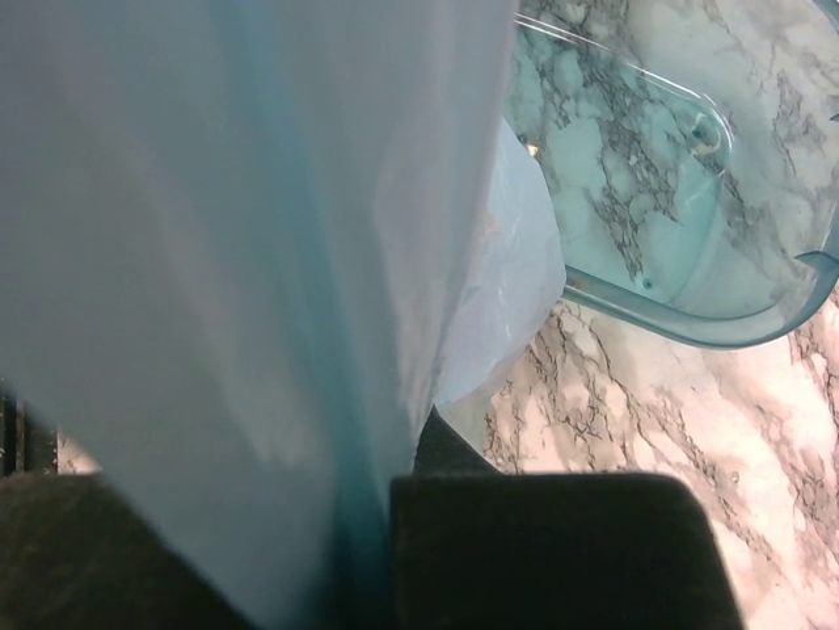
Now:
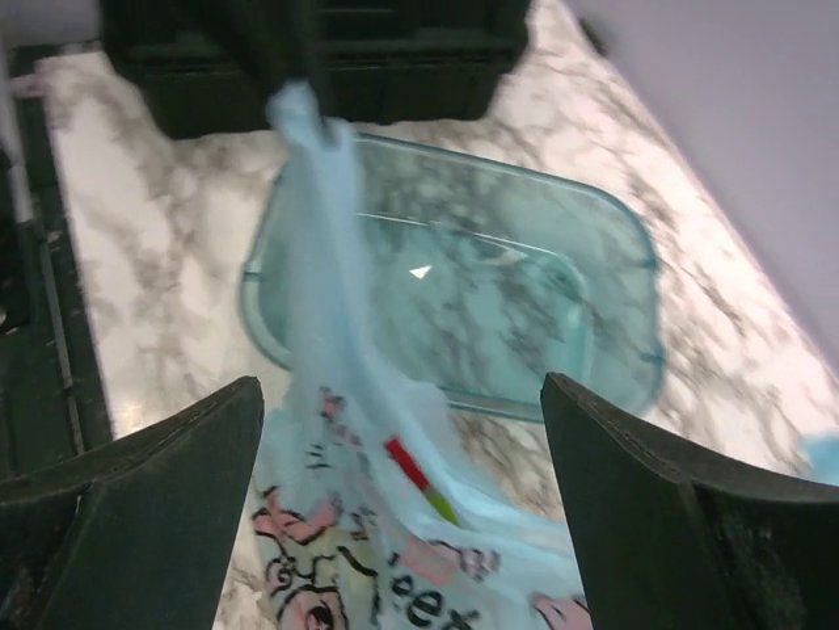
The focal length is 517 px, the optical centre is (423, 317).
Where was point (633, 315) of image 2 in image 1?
[795, 207]
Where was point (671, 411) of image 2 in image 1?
[816, 356]
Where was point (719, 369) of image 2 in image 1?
out of view
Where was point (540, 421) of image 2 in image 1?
[612, 321]
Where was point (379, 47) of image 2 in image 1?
out of view
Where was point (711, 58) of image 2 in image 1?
out of view
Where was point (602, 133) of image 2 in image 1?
out of view
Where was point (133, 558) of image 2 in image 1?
on the gripper
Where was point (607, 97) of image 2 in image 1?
out of view
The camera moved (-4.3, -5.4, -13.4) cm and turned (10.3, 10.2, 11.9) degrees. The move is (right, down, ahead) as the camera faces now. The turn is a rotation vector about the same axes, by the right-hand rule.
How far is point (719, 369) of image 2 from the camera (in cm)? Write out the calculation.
In image 1: out of view, so can't triangulate
Estimated depth: about 55.0 cm
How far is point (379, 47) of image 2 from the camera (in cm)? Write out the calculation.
In image 1: out of view, so can't triangulate
Estimated depth: about 49.5 cm
